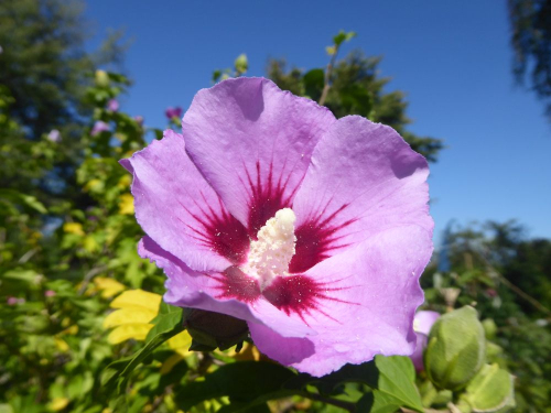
From the lens, the green seed pod at (455, 349) is about 16.0 centimetres away.
From the lens, the green leaf at (152, 343) is about 13.6 centimetres away.
From the lens, the point at (412, 204) is about 14.2 centimetres away.
From the lens, the hibiscus petal at (357, 305) is about 13.5 centimetres away.
From the lens, the stigma is about 15.9 centimetres away.
From the lens, the purple hibiscus flower at (289, 224) is about 15.5 centimetres away.
The point at (348, 218) sits 15.4 centimetres from the camera.
The segment joining the green seed pod at (455, 349) and the stigma at (272, 248) has a length of 6.0 centimetres.
